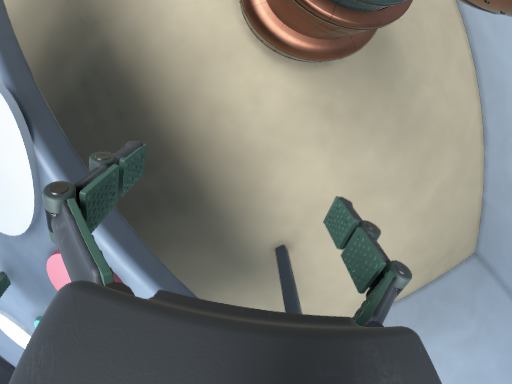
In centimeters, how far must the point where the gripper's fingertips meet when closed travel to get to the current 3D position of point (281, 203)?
101.7

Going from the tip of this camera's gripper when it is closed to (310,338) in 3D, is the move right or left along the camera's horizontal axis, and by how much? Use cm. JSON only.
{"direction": "right", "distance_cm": 2.2}

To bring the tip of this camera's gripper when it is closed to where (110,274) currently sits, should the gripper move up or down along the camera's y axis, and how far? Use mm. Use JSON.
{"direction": "down", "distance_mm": 29}

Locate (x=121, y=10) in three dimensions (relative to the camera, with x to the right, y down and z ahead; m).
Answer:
(-0.559, -0.754, 0.724)

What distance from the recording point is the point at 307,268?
1.389m

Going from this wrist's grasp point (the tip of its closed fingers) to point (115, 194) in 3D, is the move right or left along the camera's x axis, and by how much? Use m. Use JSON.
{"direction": "left", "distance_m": 0.066}

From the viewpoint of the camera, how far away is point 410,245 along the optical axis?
4.511ft

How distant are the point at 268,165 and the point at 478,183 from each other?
57.18 inches

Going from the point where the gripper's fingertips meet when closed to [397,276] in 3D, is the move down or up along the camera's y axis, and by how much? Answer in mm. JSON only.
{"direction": "down", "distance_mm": 47}

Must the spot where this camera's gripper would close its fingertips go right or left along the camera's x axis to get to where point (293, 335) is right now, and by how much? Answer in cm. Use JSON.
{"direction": "right", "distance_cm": 1.8}

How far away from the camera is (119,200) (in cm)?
112.7

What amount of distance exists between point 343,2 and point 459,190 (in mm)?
1434

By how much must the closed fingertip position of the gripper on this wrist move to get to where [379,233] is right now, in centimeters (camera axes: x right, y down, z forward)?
(8.8, 3.1, -2.9)

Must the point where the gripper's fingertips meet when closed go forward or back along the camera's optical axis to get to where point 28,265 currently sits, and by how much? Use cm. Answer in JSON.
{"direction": "forward", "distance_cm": 4.9}

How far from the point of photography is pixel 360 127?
1018mm

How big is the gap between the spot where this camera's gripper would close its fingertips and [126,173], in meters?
0.076

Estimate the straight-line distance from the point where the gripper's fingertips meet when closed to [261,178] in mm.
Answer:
944

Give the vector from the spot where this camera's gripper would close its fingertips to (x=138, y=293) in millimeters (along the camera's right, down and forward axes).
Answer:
(-119, 116, 65)

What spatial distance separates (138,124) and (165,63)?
28.8 centimetres

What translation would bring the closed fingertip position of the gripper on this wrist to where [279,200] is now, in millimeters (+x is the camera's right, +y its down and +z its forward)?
(122, 45, 998)
